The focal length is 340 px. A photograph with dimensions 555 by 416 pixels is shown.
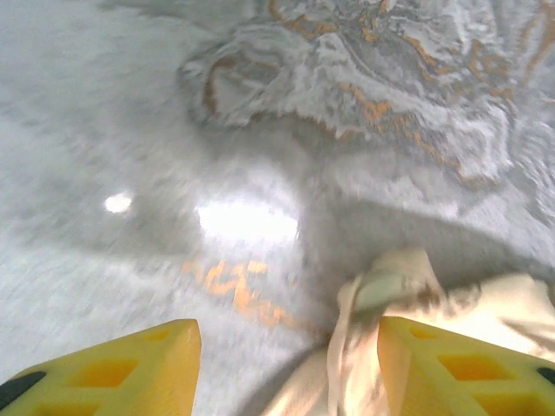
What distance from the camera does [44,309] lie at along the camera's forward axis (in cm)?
11.1

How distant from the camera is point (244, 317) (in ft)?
0.412

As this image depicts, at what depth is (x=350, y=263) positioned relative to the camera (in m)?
0.120

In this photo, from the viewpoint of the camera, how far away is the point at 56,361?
69 millimetres

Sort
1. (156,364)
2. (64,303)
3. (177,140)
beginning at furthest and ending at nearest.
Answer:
(64,303), (177,140), (156,364)

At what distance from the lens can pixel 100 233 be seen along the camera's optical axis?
10.0 cm

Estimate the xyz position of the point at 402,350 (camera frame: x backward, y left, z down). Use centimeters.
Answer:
(-7.4, -2.7, 3.1)

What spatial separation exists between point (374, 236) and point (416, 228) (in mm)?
15

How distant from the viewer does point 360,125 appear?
3.76 inches

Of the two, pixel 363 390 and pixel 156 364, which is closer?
pixel 156 364

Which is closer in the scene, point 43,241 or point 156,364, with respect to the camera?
point 156,364

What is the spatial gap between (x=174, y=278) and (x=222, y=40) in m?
0.073

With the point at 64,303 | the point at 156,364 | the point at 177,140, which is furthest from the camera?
the point at 64,303

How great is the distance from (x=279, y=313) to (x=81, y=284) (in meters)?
0.067

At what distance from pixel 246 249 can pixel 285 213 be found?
0.059 feet

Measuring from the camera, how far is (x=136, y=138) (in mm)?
89

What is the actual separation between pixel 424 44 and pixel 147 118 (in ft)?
0.242

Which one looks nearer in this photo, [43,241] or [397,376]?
[397,376]

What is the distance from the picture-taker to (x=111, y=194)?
3.74 inches

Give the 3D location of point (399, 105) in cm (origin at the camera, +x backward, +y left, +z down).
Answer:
(-9.4, -3.4, -2.8)

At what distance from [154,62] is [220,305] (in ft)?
0.264

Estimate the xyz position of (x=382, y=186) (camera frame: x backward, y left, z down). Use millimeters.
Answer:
(-107, -33, -7)

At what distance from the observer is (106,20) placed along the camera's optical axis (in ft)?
0.247
